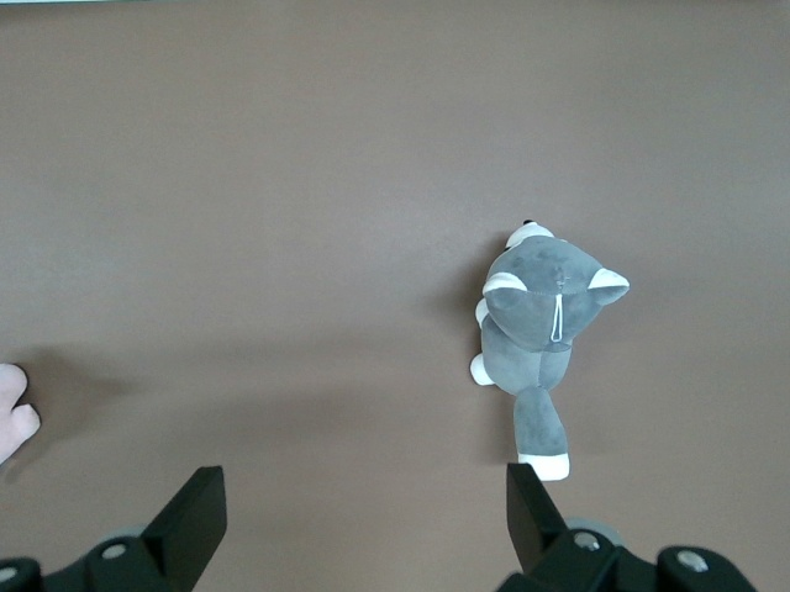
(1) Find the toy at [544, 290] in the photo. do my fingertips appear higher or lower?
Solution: Lower
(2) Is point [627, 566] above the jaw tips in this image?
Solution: No
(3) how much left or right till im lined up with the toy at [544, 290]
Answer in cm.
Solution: Right: 15.2 centimetres
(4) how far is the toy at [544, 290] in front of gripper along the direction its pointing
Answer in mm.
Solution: About 289 millimetres
